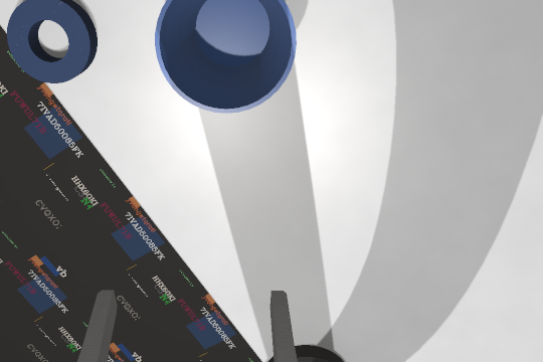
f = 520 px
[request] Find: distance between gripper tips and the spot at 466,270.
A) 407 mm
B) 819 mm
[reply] A)
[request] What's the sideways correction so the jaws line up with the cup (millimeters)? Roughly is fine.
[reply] right by 8 mm
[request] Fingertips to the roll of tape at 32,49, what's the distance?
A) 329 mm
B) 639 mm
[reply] A)
